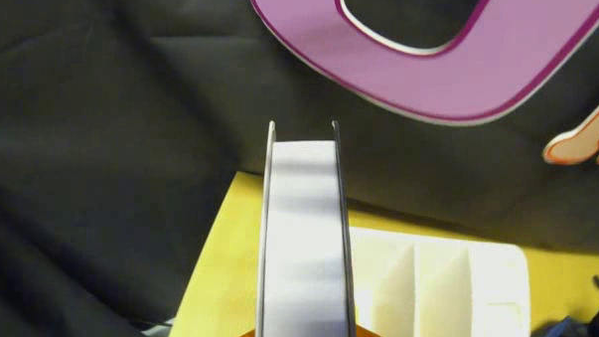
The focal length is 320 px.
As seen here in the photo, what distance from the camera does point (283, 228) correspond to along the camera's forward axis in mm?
125

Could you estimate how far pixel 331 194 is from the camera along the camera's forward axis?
13.4cm

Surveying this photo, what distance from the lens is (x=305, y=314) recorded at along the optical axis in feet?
0.331

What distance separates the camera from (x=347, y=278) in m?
0.109

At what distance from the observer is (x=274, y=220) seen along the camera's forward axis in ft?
0.422

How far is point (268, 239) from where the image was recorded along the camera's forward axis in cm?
12.3

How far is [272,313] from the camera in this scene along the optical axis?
0.336ft
